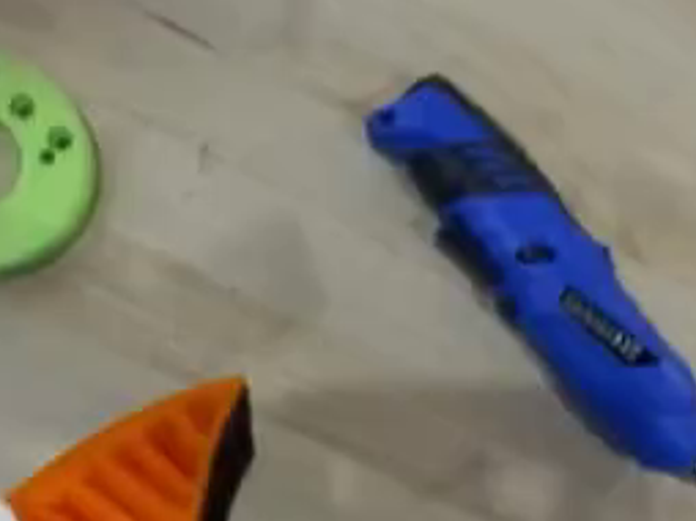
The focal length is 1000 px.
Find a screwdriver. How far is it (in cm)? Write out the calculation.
Location: (546, 313)
Edges: (513, 329), (610, 252)
Span in the image = sqrt((610 - 513)^2 + (329 - 252)^2) = 124 px
True span: about 5.3 cm
Depth = focal length * true span / span in the image = 1000 * 5.3 / 124 = 42.7 cm
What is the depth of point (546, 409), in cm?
45.9
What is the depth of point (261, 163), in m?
0.439
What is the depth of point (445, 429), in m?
0.449
